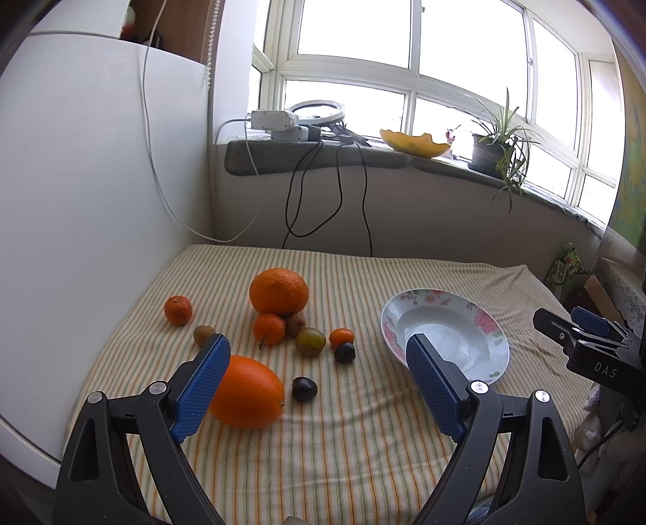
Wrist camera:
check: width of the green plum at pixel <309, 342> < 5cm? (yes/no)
yes
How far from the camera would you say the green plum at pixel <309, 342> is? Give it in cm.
about 25.6cm
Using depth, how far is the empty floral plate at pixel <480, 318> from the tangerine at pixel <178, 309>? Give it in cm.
about 40.2cm
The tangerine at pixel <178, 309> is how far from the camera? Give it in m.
about 0.272m
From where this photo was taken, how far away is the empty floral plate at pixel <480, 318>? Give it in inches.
about 11.4in
